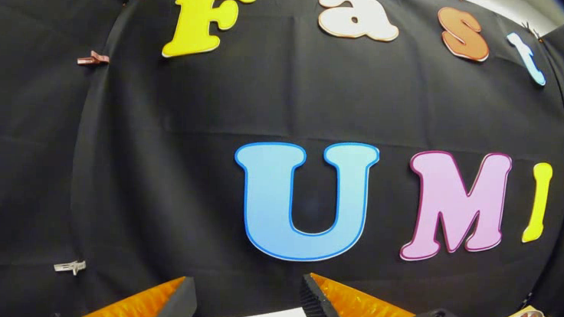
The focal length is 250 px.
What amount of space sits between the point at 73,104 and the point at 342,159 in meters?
0.772

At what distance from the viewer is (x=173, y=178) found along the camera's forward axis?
556 millimetres

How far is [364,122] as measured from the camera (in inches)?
21.65

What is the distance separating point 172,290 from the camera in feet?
0.358

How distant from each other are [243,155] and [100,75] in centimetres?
57.6

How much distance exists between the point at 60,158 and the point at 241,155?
0.523 meters

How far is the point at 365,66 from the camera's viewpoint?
571 millimetres

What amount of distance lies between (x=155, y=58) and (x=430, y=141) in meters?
0.806

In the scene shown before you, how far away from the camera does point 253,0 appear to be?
624mm

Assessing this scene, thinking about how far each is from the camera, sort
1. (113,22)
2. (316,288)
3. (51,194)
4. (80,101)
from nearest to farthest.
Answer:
(316,288), (51,194), (80,101), (113,22)

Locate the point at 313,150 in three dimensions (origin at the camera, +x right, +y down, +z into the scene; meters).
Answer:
(0.072, -0.021, 0.549)

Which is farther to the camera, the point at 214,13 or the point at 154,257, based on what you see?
the point at 214,13

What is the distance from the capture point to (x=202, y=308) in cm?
49.7

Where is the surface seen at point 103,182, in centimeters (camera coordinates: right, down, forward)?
(-49.6, 7.6, 55.3)

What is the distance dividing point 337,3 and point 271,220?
0.737 meters

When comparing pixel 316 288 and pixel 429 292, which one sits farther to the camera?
pixel 429 292

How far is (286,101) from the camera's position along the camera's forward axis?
0.570m

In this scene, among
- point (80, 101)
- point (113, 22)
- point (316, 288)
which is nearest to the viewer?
point (316, 288)

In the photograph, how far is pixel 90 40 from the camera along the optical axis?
1.785 ft

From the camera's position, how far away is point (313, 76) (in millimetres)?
577

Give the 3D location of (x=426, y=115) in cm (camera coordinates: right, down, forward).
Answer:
(36.9, -12.3, 53.6)

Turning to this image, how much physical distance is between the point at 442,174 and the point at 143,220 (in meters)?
0.763

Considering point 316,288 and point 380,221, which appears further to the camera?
point 380,221
